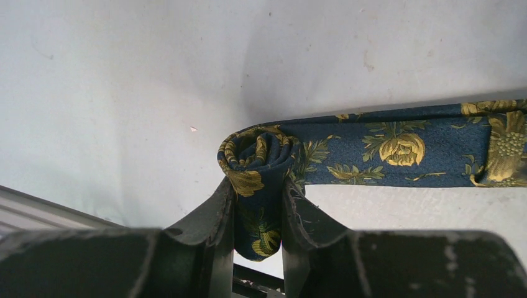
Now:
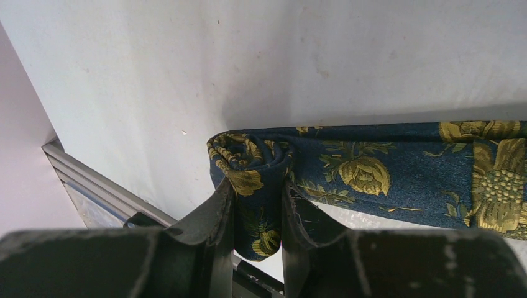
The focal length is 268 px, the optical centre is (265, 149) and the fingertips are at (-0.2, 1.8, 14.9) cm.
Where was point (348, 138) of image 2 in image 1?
[390, 119]
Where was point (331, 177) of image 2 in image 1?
[369, 157]
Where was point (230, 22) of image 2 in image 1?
[283, 15]
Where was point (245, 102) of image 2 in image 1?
[282, 94]
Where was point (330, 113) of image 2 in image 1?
[368, 102]
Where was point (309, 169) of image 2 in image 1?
[347, 152]
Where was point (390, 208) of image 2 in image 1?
[416, 177]
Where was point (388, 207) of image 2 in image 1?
[414, 176]
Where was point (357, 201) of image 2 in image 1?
[386, 176]
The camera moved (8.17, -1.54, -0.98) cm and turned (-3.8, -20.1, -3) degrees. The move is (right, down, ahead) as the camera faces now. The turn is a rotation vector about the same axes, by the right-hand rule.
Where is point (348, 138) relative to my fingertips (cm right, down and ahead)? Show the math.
In image 1: (390, 119)
Lens distortion: small
Without the rotation = (390, 119) rotated by (3.8, 20.1, 3) degrees = (539, 101)
Disparity in x = 539 - 348 = 191 px
Pixels from centre = 539 - 265 = 274 px
Depth = (focal length × move right - pixels from centre × move ahead) / disparity = (268 × 8.17 - 274 × (-0.98)) / 191 = (2189.56 - (-268.52)) / 191 = 2458.08 / 191 = 12.9 cm
Right of the camera = (x - centre x) × depth / focal length = (348 - 265) × 12.9 / 268 = 4.0 cm
Down from the camera = (y - centre y) × depth / focal length = (138 - 149) × 12.9 / 268 = -0.5 cm
From the fingertips = (right, down, depth) - fingertips = (4.0, -0.5, 12.9) - (-0.2, 1.8, 14.9) = (4.2, -2.3, -2.0) cm
Would closing now pinch that exact spot? no
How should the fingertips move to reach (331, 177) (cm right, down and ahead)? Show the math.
In image 1: (369, 157)
Lens distortion: small
Without the rotation = (369, 157) rotated by (3.8, 20.1, 3) degrees = (500, 148)
Disparity in x = 500 - 331 = 169 px
Pixels from centre = 500 - 265 = 235 px
Depth = (focal length × move right - pixels from centre × move ahead) / disparity = (268 × 8.17 - 235 × (-0.98)) / 169 = (2189.56 - (-230.3)) / 169 = 2419.86 / 169 = 14.3 cm
Right of the camera = (x - centre x) × depth / focal length = (331 - 265) × 14.3 / 268 = 3.5 cm
Down from the camera = (y - centre y) × depth / focal length = (177 - 149) × 14.3 / 268 = 1.5 cm
From the fingertips = (right, down, depth) - fingertips = (3.5, 1.5, 14.3) - (-0.2, 1.8, 14.9) = (3.7, -0.3, -0.6) cm
Would closing now pinch that exact spot? maybe
